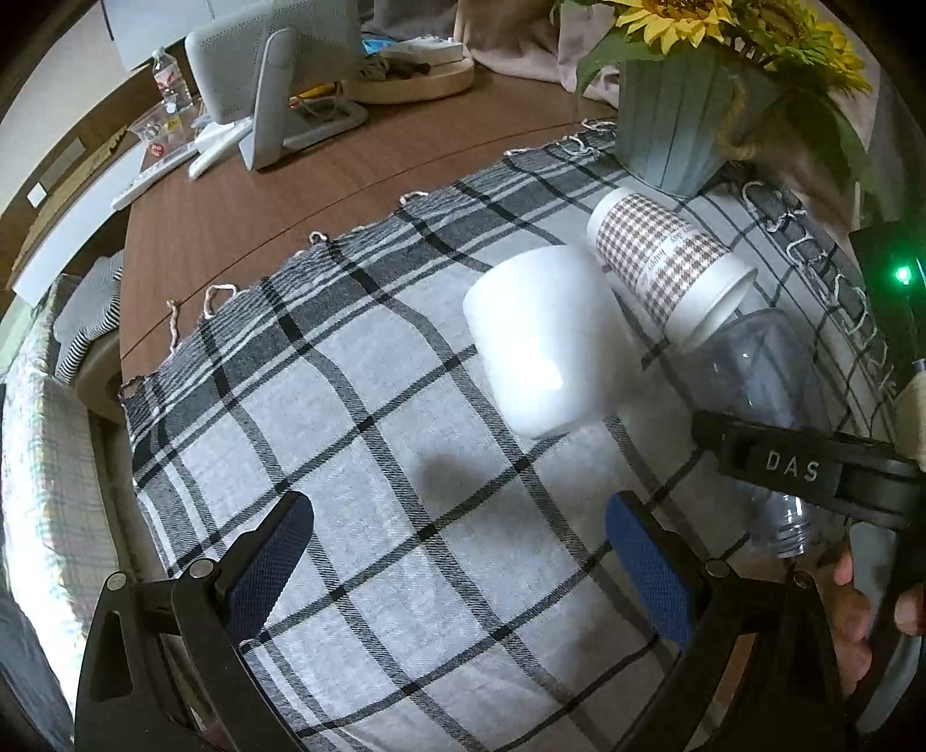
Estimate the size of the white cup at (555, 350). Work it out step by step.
Physical span ~ 6.7 cm
Edges: (519, 254), (584, 424)
Span in the image = sqrt((584 - 519)**2 + (424 - 254)**2) = 182 px
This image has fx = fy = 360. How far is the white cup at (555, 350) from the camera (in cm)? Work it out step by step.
Distance from the camera = focal length * physical span / span in the image = 360 * 6.7 / 182 = 13.3 cm
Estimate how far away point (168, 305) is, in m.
0.206
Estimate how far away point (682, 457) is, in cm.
16.1
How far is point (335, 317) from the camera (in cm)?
19.1
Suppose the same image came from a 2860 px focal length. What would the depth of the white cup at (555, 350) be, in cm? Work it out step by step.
Distance from the camera = focal length * physical span / span in the image = 2860 * 6.7 / 182 = 105.3 cm
